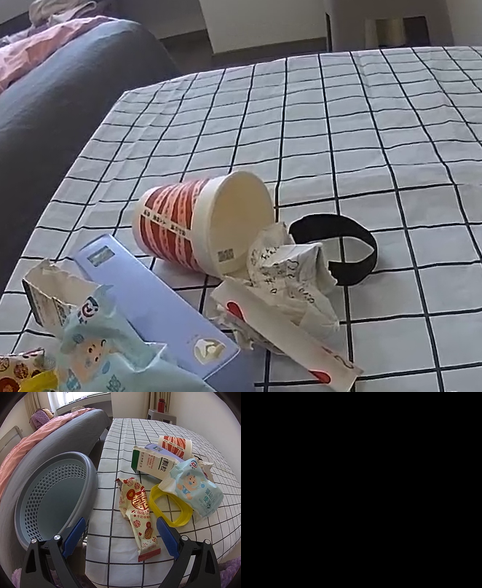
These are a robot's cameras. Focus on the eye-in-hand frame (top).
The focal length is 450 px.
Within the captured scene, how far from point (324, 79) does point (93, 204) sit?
1.056 ft

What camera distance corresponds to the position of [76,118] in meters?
0.87

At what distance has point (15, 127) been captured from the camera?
719 mm

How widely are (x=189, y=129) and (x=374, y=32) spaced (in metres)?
0.69

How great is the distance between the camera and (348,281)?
0.27 metres

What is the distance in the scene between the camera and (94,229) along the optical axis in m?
0.38

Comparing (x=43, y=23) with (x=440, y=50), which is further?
(x=43, y=23)

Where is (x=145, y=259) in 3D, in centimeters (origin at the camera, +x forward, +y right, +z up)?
(33.5, -7.3, -4.8)

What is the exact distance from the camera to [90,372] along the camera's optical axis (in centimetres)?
18.9

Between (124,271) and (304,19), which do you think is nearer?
(124,271)

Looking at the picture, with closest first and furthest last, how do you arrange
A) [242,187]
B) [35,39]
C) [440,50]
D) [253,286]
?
1. [253,286]
2. [242,187]
3. [440,50]
4. [35,39]

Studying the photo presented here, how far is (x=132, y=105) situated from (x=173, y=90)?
66 millimetres

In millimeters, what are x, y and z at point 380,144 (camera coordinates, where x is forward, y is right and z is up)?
(394, 125, 49)

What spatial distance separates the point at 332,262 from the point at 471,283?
3.54 inches

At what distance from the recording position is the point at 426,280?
0.844ft

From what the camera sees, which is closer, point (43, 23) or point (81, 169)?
point (81, 169)

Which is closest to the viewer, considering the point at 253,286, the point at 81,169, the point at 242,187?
the point at 253,286

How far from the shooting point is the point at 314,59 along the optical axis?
2.016 ft

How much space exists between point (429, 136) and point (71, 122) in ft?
2.30

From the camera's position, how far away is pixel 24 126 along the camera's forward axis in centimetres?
73.6

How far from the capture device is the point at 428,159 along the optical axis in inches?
14.06

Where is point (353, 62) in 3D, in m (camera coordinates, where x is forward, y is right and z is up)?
(0.584, 0.151, 0.186)

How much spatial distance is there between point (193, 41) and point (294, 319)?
2467mm
